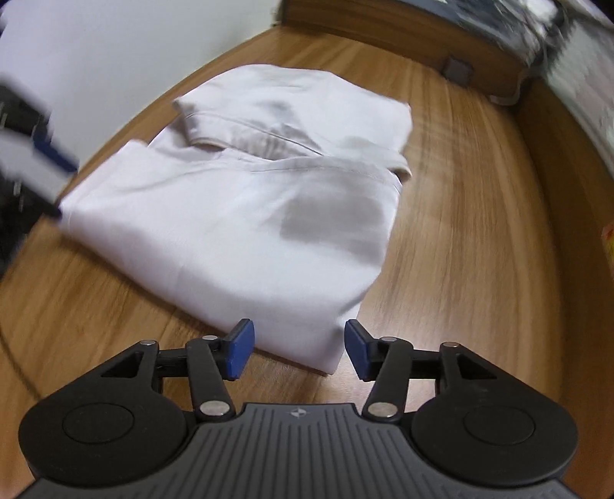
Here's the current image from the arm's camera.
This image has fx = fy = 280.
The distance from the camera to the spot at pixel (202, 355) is 0.08 metres.
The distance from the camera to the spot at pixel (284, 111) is 0.25 metres.
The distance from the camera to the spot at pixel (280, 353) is 0.18 metres.
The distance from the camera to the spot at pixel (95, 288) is 0.19 metres.
